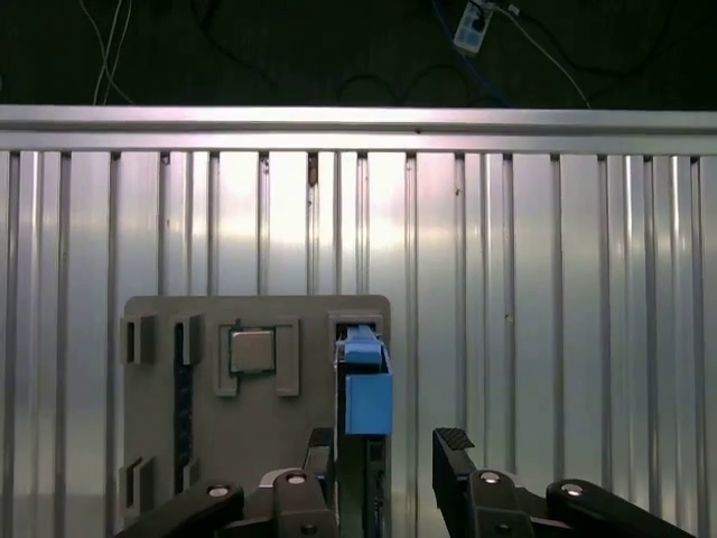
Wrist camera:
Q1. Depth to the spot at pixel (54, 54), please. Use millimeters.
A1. Approx. 1210 mm.

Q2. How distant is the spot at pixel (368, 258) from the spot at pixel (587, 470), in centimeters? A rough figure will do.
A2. Approx. 25 cm.

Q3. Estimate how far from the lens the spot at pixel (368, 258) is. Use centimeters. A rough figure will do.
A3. Approx. 36 cm.

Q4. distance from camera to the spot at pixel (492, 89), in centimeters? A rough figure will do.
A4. Approx. 123 cm.

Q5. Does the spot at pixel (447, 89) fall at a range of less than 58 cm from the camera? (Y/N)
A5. N.

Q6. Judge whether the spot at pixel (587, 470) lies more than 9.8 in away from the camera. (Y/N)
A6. Y.

